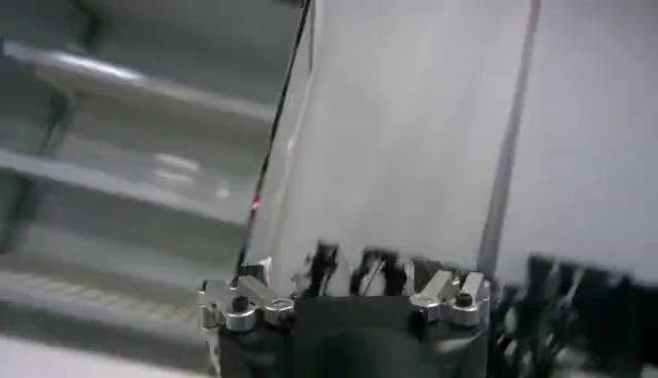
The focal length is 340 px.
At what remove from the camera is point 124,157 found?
1.408m

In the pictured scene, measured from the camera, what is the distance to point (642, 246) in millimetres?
1759

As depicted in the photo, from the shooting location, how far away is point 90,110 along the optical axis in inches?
55.59

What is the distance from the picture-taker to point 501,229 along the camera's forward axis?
5.624 ft

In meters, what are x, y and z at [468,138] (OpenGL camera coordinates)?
(0.686, 0.291, -1.724)

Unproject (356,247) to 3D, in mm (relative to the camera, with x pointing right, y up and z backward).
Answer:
(110, -245, -1625)

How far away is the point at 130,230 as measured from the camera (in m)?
1.368

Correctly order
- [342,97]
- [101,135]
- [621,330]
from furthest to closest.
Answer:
1. [342,97]
2. [101,135]
3. [621,330]

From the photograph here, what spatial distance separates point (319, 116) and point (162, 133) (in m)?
0.694

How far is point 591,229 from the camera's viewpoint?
174.9cm

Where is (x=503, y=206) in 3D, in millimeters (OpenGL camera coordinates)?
(864, -58, -1721)

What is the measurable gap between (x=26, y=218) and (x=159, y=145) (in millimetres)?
575

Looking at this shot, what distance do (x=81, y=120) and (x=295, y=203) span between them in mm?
960

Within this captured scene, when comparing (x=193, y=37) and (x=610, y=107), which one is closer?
(x=193, y=37)

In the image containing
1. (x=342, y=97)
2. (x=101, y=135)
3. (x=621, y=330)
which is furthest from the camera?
(x=342, y=97)

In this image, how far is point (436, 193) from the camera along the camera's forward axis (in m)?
1.697

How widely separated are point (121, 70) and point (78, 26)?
0.494 meters

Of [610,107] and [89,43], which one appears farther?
[610,107]

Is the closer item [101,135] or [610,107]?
[101,135]

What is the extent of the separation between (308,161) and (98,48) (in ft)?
3.372

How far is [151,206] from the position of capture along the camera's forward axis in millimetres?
1385

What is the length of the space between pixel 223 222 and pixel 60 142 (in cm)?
74.5

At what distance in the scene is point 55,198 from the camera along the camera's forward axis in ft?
4.440
